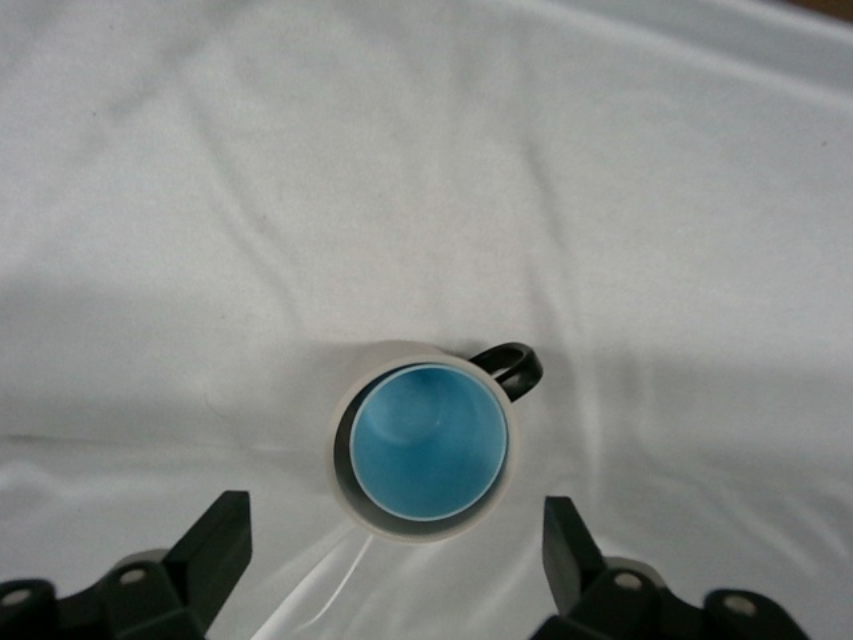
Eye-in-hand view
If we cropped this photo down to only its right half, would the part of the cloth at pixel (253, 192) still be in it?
no
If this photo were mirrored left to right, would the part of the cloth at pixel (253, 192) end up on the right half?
yes
